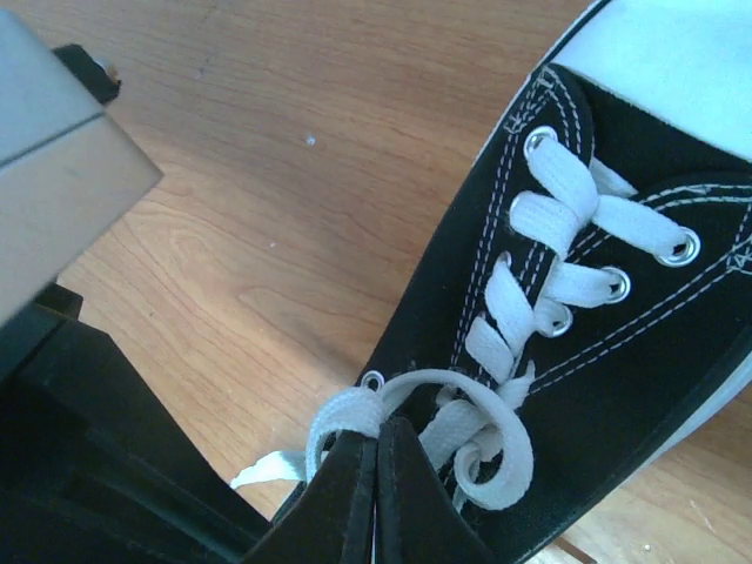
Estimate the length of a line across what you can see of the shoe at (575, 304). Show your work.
Actual span ≈ 8.5 cm
Edge pixels: (447, 211), (718, 407)
Span in the image = √((718 - 447)² + (407 - 211)²) = 334 px
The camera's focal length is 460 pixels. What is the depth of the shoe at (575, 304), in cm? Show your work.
Distance = focal length × actual span / span in the image = 460 × 8.5 / 334 = 11.7 cm
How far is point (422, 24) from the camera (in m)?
0.182
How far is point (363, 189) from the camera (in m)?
0.188
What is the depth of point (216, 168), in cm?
23.0
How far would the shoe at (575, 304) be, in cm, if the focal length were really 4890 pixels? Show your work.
Distance = focal length × actual span / span in the image = 4890 × 8.5 / 334 = 124.4 cm
